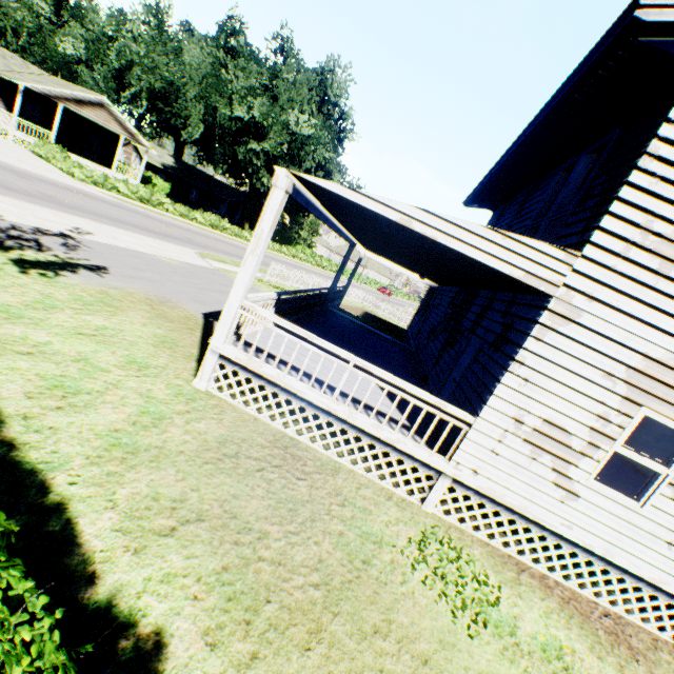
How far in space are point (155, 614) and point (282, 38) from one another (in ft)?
166

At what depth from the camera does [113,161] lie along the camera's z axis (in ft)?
121

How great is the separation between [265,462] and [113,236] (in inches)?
543

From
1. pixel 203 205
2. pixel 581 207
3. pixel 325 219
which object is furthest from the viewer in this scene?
pixel 203 205

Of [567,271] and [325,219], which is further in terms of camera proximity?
[325,219]

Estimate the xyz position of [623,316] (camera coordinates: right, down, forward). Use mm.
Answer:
(4514, -323, 5301)

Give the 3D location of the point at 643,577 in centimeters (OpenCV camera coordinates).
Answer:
(527, 413, 579)

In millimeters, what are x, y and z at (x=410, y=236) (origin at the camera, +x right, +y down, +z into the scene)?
(1404, -1929, 6465)

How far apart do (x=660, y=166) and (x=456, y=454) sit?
5.40m

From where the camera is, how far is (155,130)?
184 feet

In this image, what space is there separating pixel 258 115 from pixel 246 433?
1381 inches

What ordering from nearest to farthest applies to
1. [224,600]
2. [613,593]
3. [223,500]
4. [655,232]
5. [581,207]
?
[224,600]
[223,500]
[655,232]
[581,207]
[613,593]

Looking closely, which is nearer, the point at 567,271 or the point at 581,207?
the point at 567,271

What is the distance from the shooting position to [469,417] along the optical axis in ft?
19.7

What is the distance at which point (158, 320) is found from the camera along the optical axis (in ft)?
28.9

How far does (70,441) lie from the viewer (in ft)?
14.0

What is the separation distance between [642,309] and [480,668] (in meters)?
5.46

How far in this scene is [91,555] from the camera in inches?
127

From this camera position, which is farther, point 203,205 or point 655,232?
point 203,205

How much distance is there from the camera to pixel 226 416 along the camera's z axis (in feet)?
20.6

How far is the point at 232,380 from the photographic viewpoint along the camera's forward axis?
22.1ft

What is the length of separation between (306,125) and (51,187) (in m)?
27.7

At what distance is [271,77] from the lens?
1475 inches
